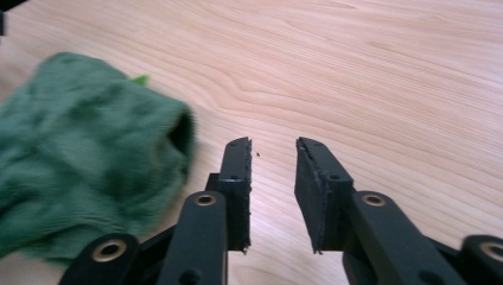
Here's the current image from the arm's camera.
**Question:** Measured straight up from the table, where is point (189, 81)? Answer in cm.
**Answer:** 0.0 centimeters

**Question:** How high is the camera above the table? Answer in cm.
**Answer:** 15.3 centimeters

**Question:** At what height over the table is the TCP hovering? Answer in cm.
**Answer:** 5.6 centimeters

